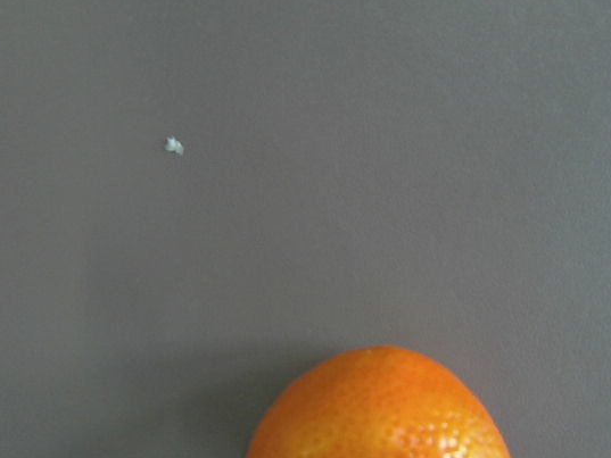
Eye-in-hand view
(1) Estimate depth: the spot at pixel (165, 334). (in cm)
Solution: The depth is 17.5 centimetres.
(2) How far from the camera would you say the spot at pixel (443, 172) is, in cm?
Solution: Roughly 16.5 centimetres.
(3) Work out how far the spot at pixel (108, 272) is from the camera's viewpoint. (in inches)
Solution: It's roughly 7.0 inches from the lens.
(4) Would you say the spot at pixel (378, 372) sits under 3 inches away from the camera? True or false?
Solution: false
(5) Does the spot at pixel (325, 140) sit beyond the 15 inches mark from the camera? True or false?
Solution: false
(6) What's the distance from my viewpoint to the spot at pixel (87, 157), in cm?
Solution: I'd say 17.8 centimetres.
